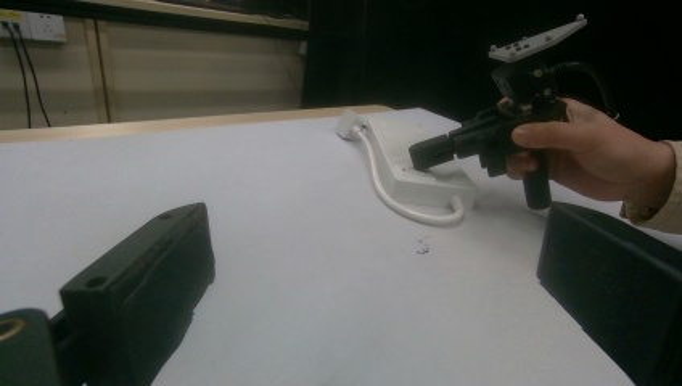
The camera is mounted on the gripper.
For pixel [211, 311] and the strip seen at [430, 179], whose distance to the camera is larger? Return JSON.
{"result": "strip seen at [430, 179]"}
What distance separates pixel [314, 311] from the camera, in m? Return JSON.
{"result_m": 0.204}
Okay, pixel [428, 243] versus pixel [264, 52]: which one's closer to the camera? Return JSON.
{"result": "pixel [428, 243]"}
